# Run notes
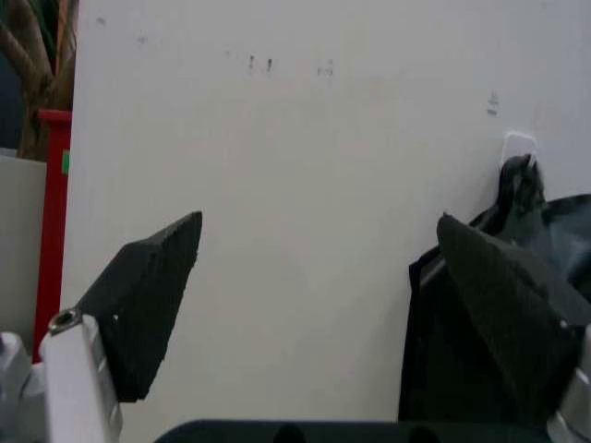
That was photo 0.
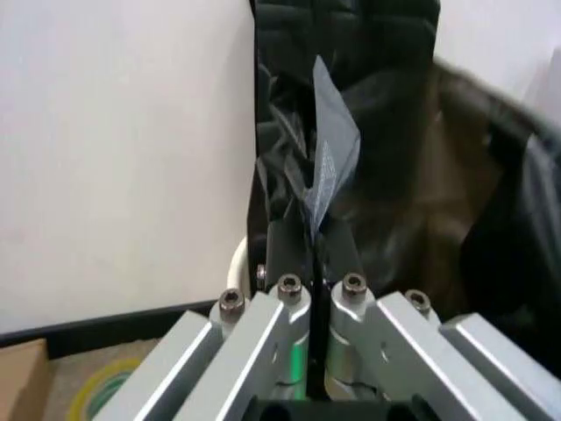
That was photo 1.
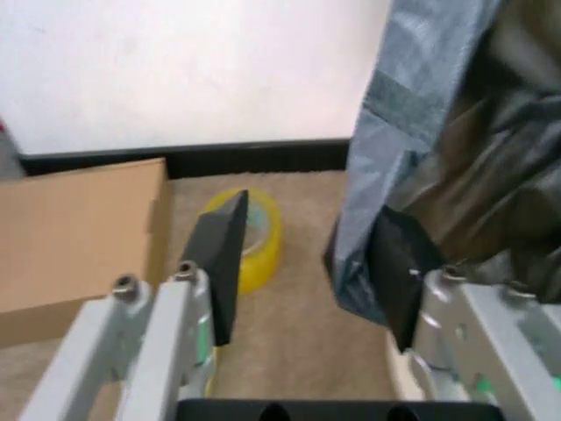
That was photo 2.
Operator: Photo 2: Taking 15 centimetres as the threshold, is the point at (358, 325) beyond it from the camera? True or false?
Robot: true
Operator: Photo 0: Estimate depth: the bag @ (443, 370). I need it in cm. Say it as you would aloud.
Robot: forty-seven centimetres
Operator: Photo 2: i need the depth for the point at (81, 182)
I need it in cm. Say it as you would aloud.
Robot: forty-one centimetres
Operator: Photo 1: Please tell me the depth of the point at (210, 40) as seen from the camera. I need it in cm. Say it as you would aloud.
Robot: forty-two centimetres
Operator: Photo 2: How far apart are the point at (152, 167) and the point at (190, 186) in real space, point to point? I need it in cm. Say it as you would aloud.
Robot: seven centimetres
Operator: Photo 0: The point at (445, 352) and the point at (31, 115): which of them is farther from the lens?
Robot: the point at (31, 115)
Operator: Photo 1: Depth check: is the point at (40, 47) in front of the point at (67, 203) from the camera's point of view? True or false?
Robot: true
